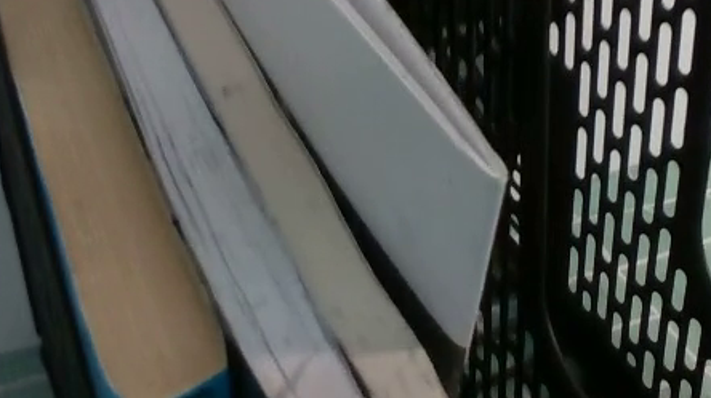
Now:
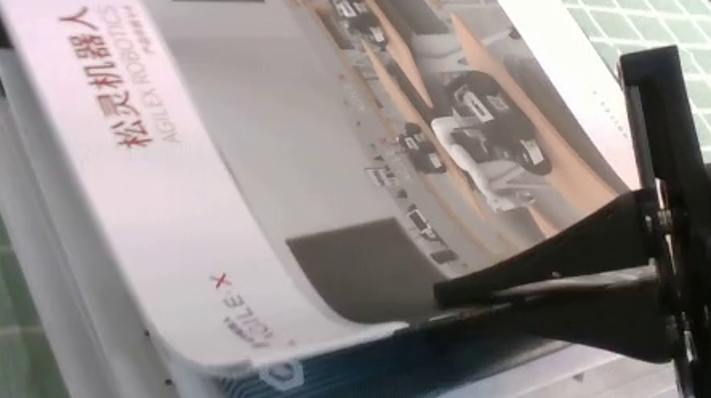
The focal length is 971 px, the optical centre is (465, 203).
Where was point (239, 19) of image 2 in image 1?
out of view
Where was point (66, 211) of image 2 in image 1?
out of view
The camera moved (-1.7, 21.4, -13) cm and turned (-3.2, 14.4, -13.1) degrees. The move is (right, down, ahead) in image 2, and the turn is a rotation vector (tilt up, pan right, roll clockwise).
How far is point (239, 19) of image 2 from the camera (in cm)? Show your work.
Match in image 1: out of view, so can't triangulate
Depth by eye ≈ 39.8 cm
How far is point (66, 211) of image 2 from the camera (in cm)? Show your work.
Match in image 1: out of view, so can't triangulate
Depth by eye ≈ 33.2 cm
